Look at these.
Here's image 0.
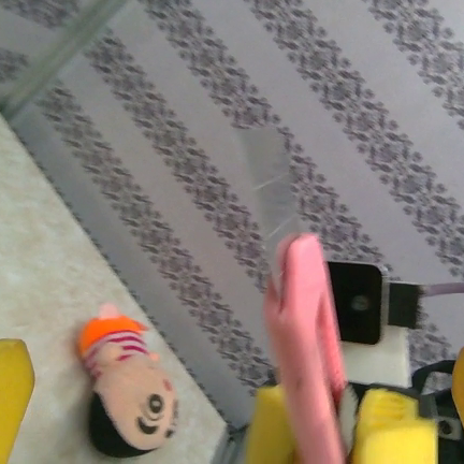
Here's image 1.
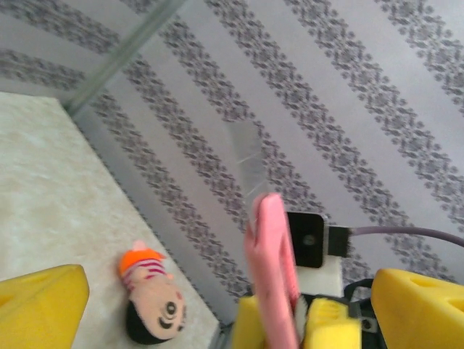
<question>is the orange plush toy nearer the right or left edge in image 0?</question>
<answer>Left</answer>
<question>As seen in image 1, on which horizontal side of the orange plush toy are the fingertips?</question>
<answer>Right</answer>
